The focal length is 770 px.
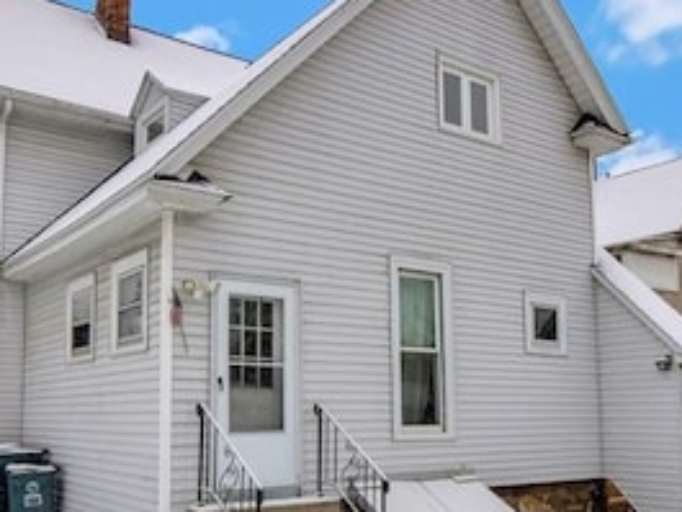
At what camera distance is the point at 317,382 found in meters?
8.04

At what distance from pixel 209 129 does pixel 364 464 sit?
3.81 m

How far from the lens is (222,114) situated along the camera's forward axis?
7.67m

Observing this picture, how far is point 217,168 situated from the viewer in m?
7.80

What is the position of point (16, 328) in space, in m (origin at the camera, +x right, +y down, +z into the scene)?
(-4.53, 1.02, 10.46)

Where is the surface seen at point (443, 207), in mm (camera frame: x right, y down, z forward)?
(1253, -557, 9795)

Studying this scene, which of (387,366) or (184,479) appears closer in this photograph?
(184,479)

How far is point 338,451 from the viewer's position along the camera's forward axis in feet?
26.3

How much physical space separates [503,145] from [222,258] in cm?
487

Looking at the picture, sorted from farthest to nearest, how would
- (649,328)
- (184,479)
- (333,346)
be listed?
(649,328) > (333,346) > (184,479)

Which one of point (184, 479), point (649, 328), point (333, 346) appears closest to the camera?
point (184, 479)

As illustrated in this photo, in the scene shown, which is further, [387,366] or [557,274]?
[557,274]

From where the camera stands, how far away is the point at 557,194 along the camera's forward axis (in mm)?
11354

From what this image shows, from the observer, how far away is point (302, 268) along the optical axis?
26.8 ft

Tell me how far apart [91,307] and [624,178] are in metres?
16.6

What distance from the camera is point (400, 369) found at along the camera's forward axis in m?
8.81

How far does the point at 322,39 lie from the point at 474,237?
310cm

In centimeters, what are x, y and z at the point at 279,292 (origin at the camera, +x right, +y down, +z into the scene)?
(-65, 40, 793)

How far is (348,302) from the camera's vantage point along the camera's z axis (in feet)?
27.9

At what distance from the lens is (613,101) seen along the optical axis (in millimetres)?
11831

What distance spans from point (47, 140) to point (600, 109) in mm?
8067

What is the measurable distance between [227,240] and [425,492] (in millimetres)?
3507

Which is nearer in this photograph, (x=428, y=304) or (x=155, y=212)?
(x=155, y=212)
